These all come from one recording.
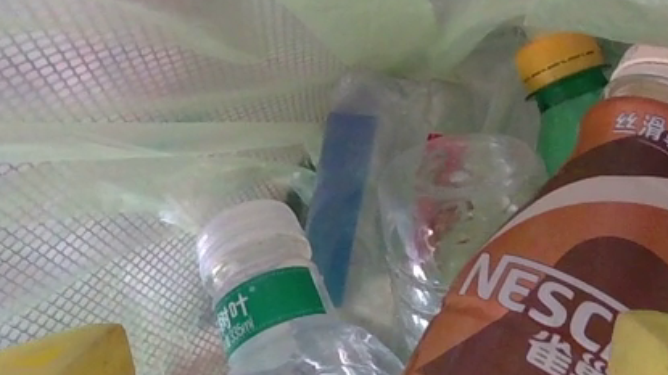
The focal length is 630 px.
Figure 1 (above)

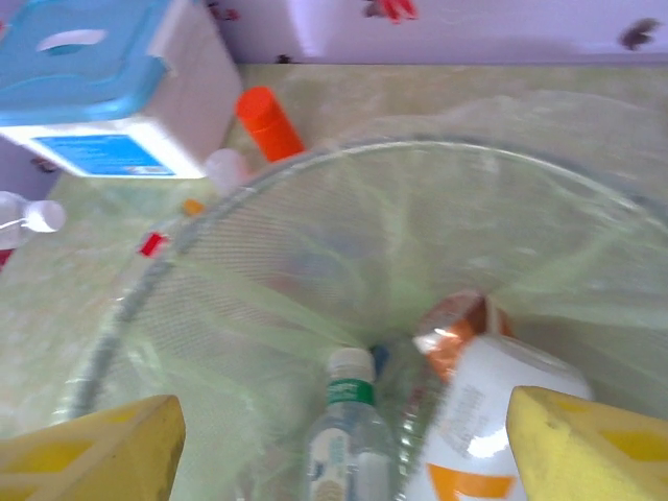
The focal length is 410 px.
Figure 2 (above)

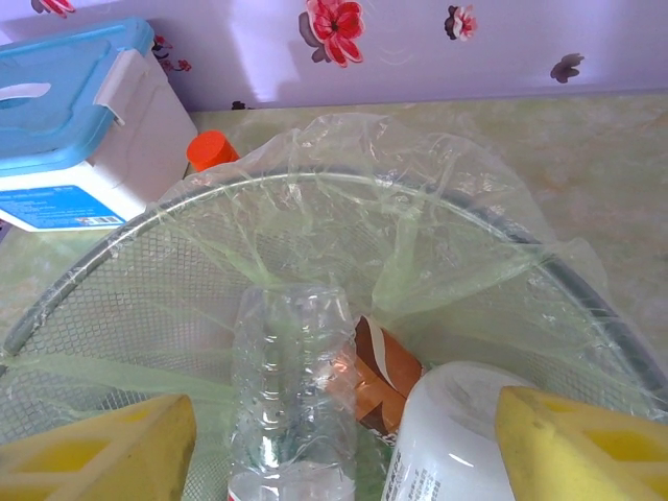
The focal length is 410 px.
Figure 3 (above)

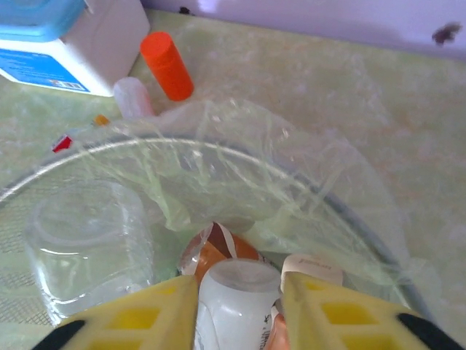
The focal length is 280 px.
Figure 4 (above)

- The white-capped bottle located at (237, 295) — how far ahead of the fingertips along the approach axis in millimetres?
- 68 mm more.
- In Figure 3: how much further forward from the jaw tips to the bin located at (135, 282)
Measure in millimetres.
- 102 mm along the approach axis.
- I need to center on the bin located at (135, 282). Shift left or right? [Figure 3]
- From what I can see, left.
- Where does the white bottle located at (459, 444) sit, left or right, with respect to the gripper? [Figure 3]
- From what I can see, right.
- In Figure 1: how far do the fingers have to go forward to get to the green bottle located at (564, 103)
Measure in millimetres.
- Close to 133 mm.
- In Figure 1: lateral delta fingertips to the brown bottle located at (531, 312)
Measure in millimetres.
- Maybe 35 mm to the right.
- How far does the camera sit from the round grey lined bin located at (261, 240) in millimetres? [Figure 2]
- It's 219 mm away.
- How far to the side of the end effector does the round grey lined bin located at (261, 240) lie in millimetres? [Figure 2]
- 42 mm to the left, more or less.
